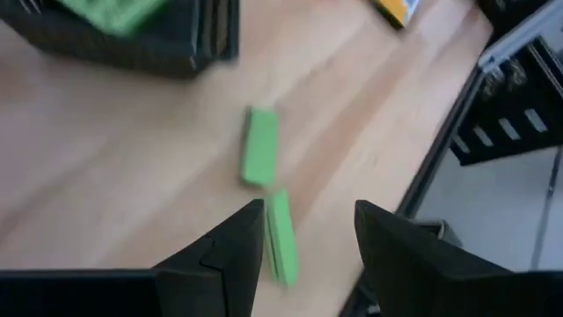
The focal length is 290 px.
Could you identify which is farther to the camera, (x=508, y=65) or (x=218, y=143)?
(x=508, y=65)

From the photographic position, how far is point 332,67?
0.850 feet

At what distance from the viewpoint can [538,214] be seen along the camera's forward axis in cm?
200.3

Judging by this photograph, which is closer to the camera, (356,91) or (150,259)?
(150,259)

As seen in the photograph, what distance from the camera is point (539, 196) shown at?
2.060 metres

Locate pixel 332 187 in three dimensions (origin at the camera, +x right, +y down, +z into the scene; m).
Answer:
(0.038, 0.021, 0.227)

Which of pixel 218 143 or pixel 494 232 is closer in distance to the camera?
pixel 218 143

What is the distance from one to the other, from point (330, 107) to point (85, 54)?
176 mm

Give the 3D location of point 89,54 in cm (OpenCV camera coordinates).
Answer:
(-10.7, -5.9, 15.5)

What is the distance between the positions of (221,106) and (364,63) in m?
0.158

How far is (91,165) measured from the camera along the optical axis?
6.22 inches

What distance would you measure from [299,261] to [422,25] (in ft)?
1.047

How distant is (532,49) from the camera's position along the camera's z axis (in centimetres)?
43.0

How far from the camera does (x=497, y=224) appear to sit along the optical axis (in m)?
1.747

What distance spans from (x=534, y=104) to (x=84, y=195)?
61.1cm

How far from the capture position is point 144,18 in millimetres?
180

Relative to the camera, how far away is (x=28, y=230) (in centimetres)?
14.0

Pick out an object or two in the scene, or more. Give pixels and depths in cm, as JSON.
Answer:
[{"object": "black frame rail", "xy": [427, 167], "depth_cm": 28.5}]
